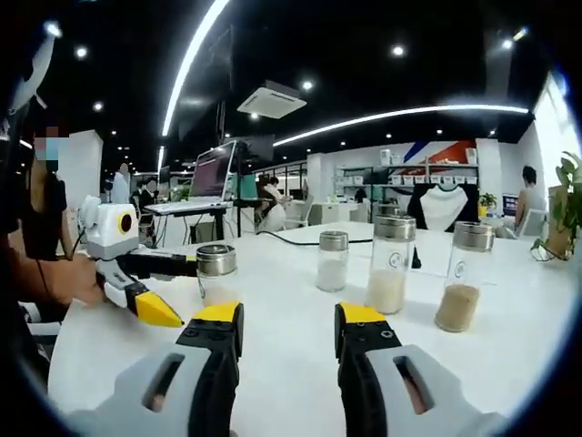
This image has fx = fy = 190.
**Question:** Let me know the depth of the surface at (320,73).
A: 2.43m
B: 3.77m
**Answer:** A

**Question:** Is the surface at (444,180) more in the foreground than the surface at (431,207)?
A: No
B: Yes
**Answer:** A

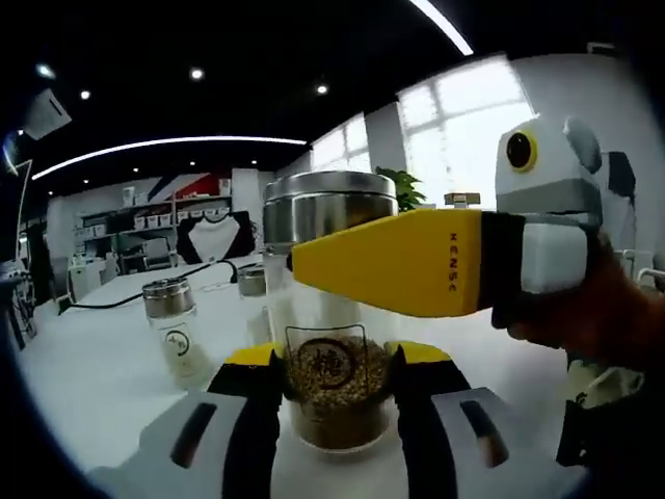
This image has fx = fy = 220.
**Question:** Let me know the depth of the surface at (320,411).
A: 0.07m
B: 0.05m
**Answer:** A

**Question:** Is the surface at (481,177) more in the foreground than the surface at (282,103)?
A: No
B: Yes
**Answer:** B

